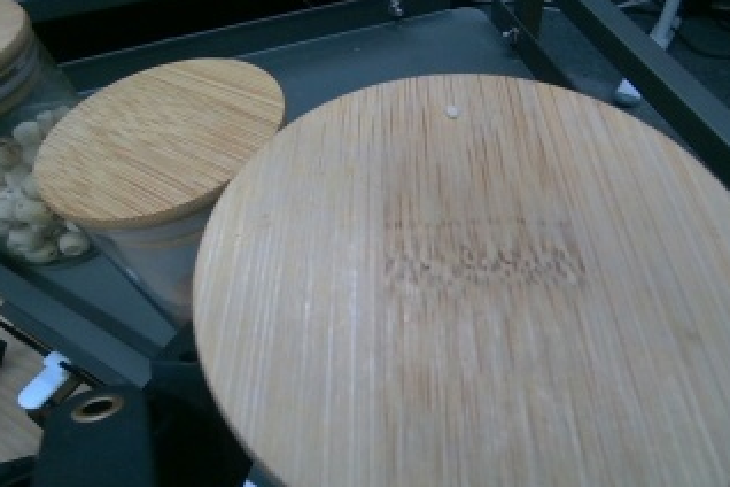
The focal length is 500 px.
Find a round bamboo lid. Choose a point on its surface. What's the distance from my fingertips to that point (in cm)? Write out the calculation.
Where the fingertips would meet: at (444, 295), depth ≈ 11.2 cm
Round bamboo lid: at (143, 152), depth ≈ 12.8 cm
Forward = object depth - fingertip depth = 12.8 - 11.2 = 1.6 cm
Right of the fingertips ≈ -7.6 cm
Down from the fingertips ≈ -3.6 cm
Total distance = √(forward² + right² + down²) = √(1.6² + (-7.6)² + (-3.6)²) = 8.6 cm
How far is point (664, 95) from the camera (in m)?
0.18
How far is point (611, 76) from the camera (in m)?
1.56
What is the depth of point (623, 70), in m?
0.20
